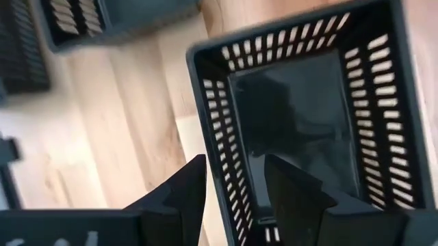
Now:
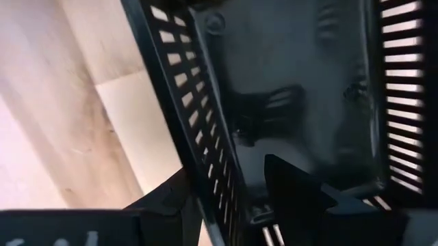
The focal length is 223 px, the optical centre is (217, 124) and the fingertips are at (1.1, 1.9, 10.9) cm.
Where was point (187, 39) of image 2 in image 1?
[223, 94]
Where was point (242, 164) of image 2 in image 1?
[254, 182]
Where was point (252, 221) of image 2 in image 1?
[259, 222]
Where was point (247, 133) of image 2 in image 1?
[257, 151]
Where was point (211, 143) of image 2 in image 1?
[231, 162]
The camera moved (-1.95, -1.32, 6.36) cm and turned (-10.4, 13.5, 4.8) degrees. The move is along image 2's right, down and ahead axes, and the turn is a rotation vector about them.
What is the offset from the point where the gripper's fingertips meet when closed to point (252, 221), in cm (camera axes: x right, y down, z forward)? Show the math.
In image 1: (259, 222)
Lens distortion: small
Without the rotation = (259, 222) rotated by (10.4, -13.5, -4.8) degrees = (211, 174)
Shift in y = 174 - 221 = -47 px
Pixels from centre = 174 - 124 = 50 px
Depth = (focal length · move down - pixels from centre · move ahead) / shift = (223 · (-1.32) - 50 · 6.36) / (-47) = (-294.36 - 318) / (-47) = -612.36 / (-47) = 13.0 cm
Right of the camera = (x - centre x) · depth / focal length = (252 - 217) · 13.0 / 223 = 2.0 cm
Down from the camera = (y - centre y) · depth / focal length = (221 - 124) · 13.0 / 223 = 5.7 cm
Offset = (right, down, depth) - fingertips = (2.0, 5.7, 13.0) - (1.1, 1.9, 10.9) = (0.9, 3.8, 2.1) cm
Between the fingers? no
